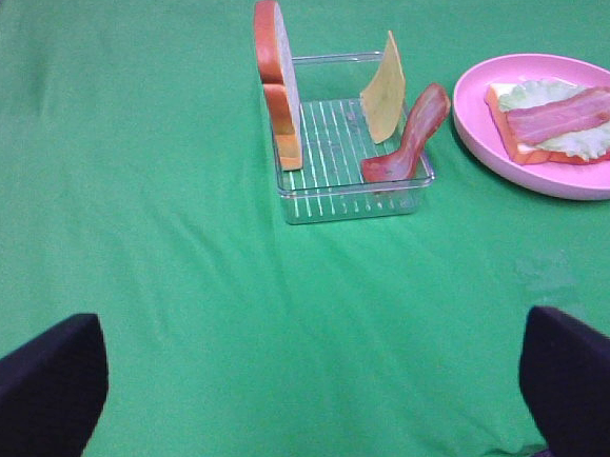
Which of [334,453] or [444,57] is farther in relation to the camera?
[444,57]

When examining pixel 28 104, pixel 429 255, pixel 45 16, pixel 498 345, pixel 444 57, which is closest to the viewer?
pixel 498 345

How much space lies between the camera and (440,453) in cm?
34.8

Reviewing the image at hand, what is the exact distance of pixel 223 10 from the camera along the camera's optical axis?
691 millimetres

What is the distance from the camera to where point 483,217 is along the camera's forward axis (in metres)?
0.472

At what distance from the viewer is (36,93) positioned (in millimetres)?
578

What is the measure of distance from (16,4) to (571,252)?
73.2 centimetres

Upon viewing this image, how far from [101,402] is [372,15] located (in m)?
0.665

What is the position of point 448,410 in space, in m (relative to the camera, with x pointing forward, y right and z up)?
(0.365, 0.099, -0.125)

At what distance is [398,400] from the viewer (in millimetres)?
369

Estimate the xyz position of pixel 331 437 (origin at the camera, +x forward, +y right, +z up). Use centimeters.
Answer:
(35.3, 1.8, -13.9)

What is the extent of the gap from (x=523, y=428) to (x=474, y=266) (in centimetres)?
13.1

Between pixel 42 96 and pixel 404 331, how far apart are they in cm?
46.0

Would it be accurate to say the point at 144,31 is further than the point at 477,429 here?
Yes

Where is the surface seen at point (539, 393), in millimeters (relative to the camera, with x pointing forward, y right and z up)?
(114, 51, -36)

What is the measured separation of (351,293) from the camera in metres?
0.422

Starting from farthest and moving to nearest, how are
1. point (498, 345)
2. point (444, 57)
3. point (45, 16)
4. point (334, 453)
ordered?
point (45, 16) > point (444, 57) > point (498, 345) > point (334, 453)

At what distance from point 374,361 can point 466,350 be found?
70 mm

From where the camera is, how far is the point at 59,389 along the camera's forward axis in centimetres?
10.2

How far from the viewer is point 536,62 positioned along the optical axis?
57.9cm

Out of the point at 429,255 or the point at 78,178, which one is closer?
the point at 429,255

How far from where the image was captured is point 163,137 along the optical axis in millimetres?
536

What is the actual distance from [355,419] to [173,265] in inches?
7.53
